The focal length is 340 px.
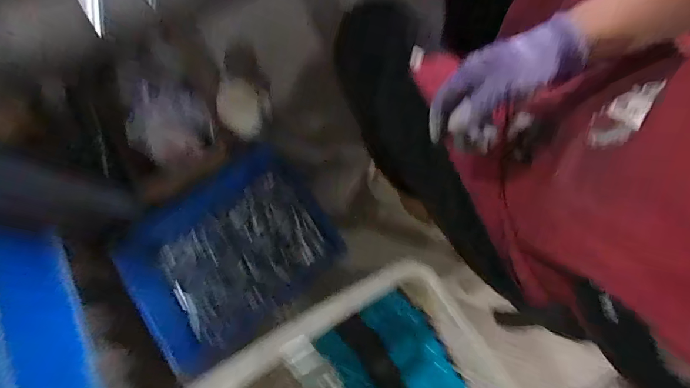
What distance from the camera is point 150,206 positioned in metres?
0.764

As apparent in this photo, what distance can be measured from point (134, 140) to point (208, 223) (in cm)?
23.6

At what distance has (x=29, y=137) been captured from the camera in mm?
655

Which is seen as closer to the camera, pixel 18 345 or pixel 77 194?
pixel 18 345

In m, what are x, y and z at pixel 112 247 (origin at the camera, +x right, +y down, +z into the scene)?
(-0.494, 0.114, 0.721)

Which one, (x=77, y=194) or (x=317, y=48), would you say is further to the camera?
(x=317, y=48)

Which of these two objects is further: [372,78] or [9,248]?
[9,248]

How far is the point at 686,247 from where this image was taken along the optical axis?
0.527ft

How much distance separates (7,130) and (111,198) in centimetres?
20.6

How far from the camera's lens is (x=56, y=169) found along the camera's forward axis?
2.223 ft

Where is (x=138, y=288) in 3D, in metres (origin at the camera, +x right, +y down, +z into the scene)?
(-0.441, 0.202, 0.725)

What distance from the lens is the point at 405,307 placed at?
683 millimetres

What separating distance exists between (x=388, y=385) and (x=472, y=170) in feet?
1.878

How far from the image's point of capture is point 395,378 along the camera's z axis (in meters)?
0.743

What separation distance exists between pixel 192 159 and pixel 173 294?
11.98 inches

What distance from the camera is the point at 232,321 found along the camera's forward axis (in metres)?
0.750

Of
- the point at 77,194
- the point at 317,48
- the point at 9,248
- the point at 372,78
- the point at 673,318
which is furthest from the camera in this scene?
the point at 317,48

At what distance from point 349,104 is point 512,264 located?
34.0cm

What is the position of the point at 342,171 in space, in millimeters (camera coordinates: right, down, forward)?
(-5, -53, 823)

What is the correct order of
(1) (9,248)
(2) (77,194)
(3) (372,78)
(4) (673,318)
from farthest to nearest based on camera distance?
(2) (77,194)
(1) (9,248)
(3) (372,78)
(4) (673,318)

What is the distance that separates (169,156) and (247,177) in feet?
0.572

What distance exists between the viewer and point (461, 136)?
317 mm

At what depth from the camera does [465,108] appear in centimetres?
30.6
